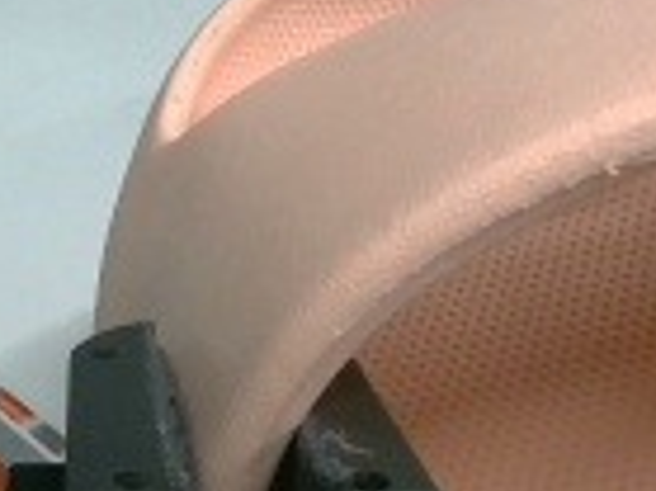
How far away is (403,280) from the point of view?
3.22 inches

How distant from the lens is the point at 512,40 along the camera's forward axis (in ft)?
0.319

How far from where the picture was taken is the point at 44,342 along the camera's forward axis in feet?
0.720

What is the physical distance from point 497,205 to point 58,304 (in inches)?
6.64

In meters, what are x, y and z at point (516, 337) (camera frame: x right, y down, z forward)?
(0.031, 0.016, 0.183)

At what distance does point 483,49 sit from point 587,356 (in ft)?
0.338

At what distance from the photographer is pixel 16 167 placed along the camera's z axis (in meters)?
0.282

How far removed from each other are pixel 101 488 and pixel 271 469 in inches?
0.62

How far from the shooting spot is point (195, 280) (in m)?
0.099

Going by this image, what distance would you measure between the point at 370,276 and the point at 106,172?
21.5cm

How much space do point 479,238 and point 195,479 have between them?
30mm

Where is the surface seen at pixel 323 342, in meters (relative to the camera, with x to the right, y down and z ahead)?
(-0.001, 0.008, 0.082)

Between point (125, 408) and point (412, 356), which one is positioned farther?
point (412, 356)

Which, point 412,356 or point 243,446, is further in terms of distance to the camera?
point 412,356

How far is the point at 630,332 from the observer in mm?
190

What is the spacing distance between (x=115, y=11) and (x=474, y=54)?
1.015 ft

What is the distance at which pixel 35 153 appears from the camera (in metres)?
0.290

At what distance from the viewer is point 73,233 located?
0.257 metres

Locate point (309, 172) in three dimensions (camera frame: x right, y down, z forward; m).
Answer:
(-0.002, -0.006, 0.094)

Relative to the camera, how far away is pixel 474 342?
0.180 metres
